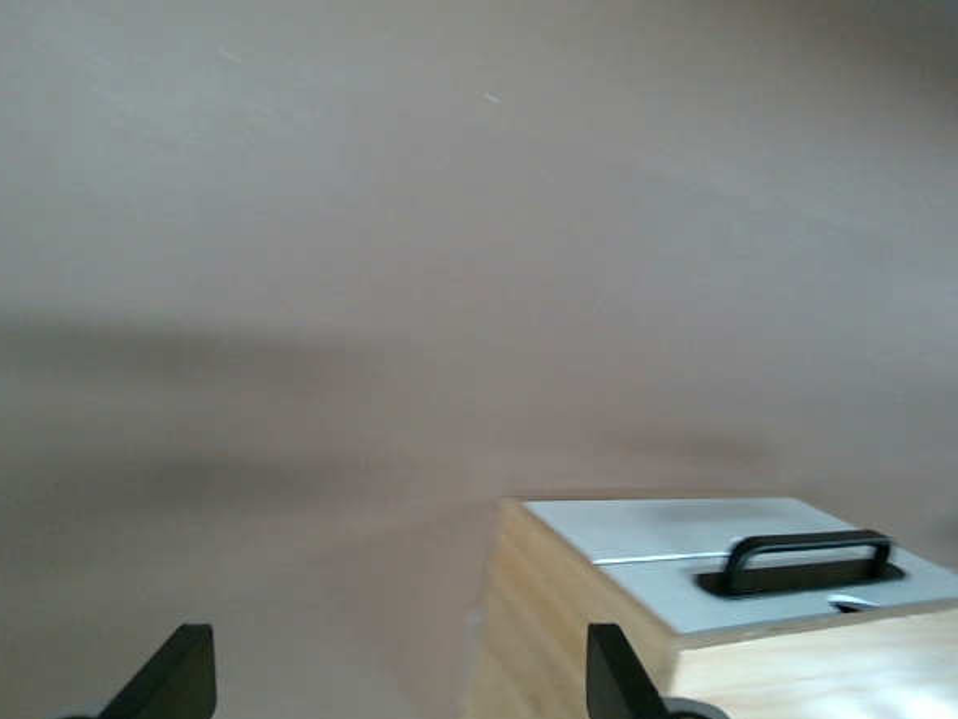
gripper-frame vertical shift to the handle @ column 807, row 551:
Down by 6.5 cm
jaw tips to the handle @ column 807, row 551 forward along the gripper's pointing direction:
25.7 cm
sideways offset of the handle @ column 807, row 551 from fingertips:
Right by 25.8 cm
